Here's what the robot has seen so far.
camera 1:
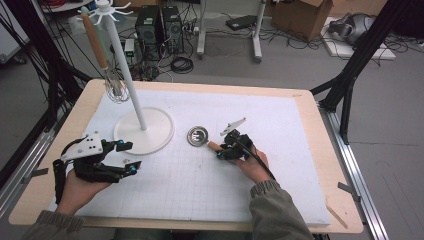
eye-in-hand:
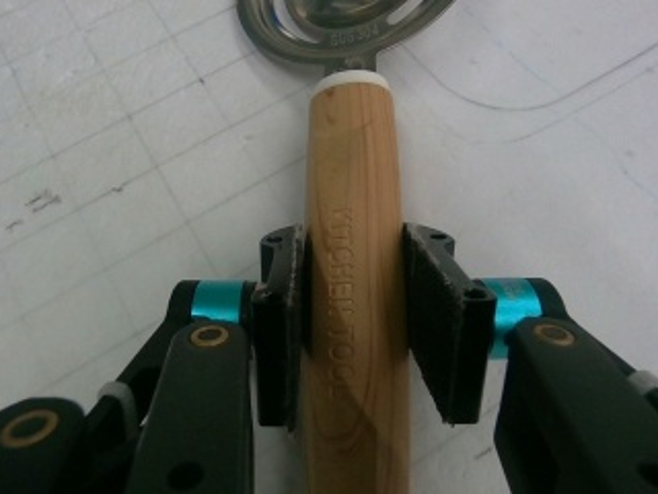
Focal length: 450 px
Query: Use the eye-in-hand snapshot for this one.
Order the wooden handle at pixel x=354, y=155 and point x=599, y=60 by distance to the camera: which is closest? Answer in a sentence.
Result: When the wooden handle at pixel x=354, y=155 and point x=599, y=60 are compared by distance to the camera, the closer is the wooden handle at pixel x=354, y=155.
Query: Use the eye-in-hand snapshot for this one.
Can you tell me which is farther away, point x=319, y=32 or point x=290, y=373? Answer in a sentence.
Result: Between point x=319, y=32 and point x=290, y=373, the one lying at greater depth is point x=319, y=32.
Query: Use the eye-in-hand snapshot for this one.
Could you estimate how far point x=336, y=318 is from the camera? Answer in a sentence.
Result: The estimated depth of point x=336, y=318 from the camera is 8.3 cm.
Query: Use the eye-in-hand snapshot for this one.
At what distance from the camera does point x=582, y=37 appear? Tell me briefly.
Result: The camera is separated from point x=582, y=37 by 13.4 cm.
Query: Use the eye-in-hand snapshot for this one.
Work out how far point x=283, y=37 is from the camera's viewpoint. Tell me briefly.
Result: Point x=283, y=37 is at a depth of 12.8 cm.
